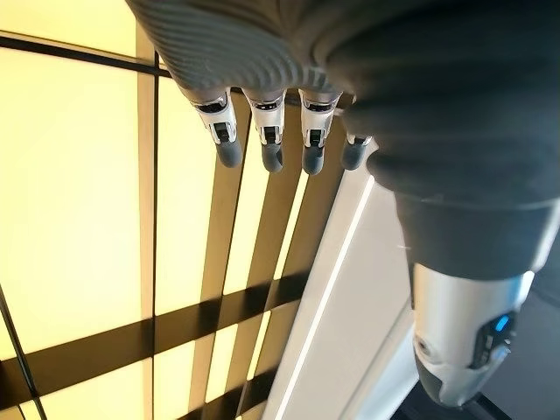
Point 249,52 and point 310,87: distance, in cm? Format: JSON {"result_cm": 2.4}
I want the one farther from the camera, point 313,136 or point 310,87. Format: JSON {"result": "point 313,136"}
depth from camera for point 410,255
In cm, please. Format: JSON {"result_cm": 7.8}
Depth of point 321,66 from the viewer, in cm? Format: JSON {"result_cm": 6.7}
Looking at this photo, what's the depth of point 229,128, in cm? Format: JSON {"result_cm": 14.9}
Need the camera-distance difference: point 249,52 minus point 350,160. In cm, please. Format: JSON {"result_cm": -9.3}
